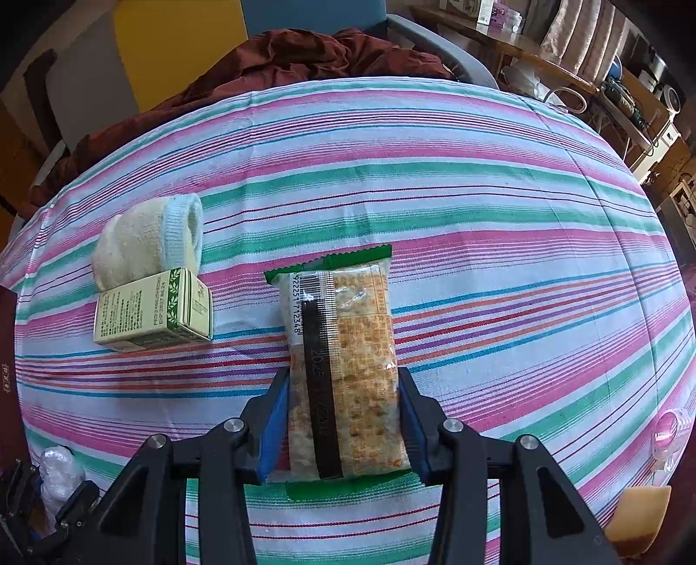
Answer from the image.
the spot at (252, 179) distance from lens:
7.1 in
the spot at (411, 190) distance to camera:
6.8 in
farther object (the spot at (496, 241) | the spot at (535, 406)):
the spot at (496, 241)
the spot at (523, 248) distance from viewpoint:
6.1 in
depth of the spot at (356, 249):
6.2 in
depth to the spot at (521, 342):
5.3 in
the spot at (523, 248) ↔ the spot at (252, 179) distance:
8.2 in
